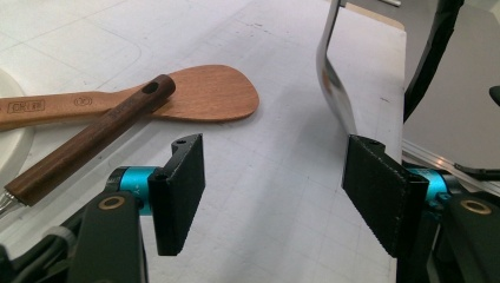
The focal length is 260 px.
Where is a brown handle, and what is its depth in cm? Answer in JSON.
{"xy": [35, 183], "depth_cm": 14.0}
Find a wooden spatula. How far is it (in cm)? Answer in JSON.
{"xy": [216, 97], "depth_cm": 23.3}
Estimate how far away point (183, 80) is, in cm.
23.7
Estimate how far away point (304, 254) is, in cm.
16.4
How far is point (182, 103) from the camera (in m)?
0.218
